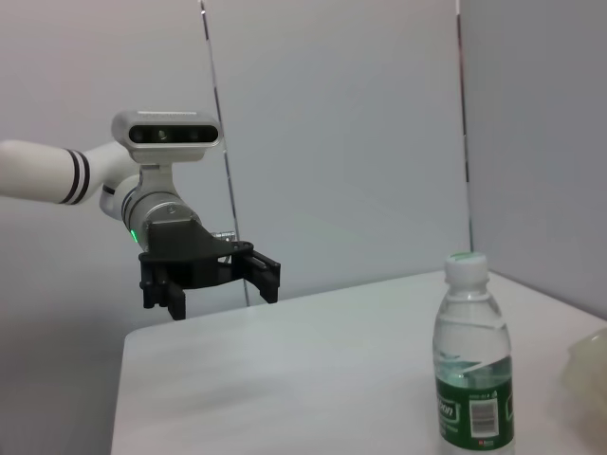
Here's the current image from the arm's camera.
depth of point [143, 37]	0.821 metres.
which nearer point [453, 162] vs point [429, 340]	Point [429, 340].
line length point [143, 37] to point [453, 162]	0.530 metres.
